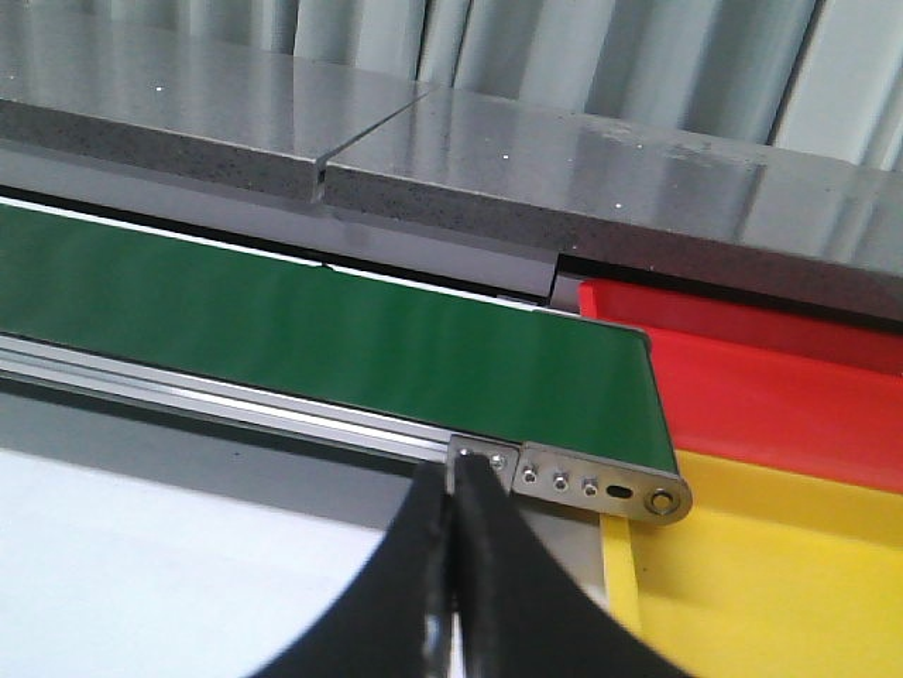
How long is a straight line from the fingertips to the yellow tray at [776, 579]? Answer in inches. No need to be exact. 13 inches from the fingertips.
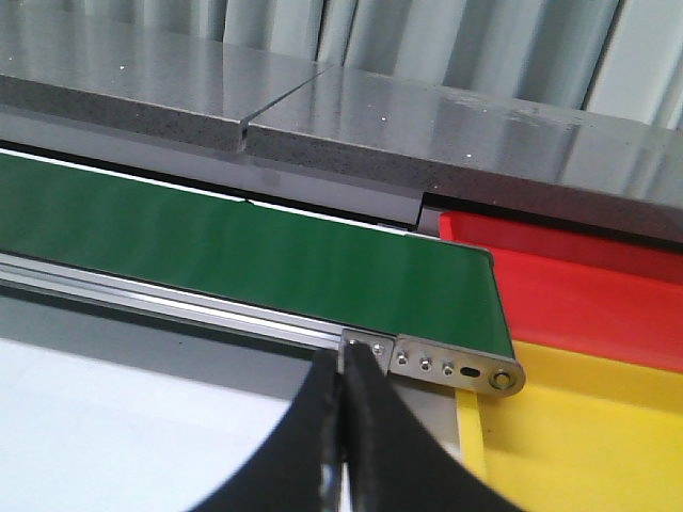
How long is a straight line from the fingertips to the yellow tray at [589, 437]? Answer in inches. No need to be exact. 13 inches from the fingertips.
